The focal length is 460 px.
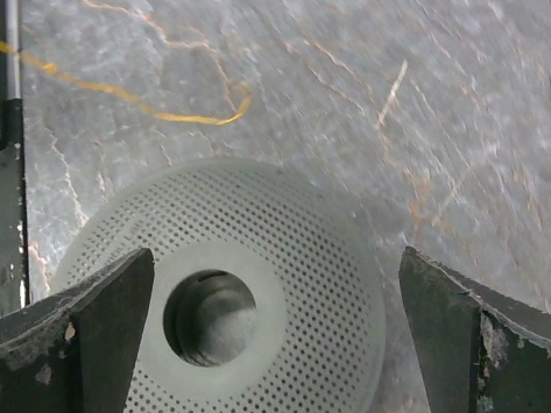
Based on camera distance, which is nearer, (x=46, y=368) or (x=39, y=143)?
(x=46, y=368)

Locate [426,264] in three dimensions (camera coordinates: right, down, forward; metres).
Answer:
(0.043, 0.016, 0.127)

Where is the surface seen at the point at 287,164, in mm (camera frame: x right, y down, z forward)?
(9, -33, 359)

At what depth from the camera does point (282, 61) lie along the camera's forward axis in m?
0.393

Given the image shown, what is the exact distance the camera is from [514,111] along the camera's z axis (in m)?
0.355

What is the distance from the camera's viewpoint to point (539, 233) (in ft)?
1.055

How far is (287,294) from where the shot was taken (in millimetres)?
258

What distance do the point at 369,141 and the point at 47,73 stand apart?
11.66 inches

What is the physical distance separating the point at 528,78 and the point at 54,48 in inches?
16.46

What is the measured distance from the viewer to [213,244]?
0.272m

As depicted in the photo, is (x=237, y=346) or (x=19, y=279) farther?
(x=19, y=279)

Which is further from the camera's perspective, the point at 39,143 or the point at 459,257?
the point at 39,143

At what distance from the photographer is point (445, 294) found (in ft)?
0.362

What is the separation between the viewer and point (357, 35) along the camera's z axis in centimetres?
39.4

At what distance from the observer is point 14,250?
35.6 centimetres

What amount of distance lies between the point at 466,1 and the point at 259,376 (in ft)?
1.173

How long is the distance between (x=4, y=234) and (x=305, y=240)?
0.825 feet
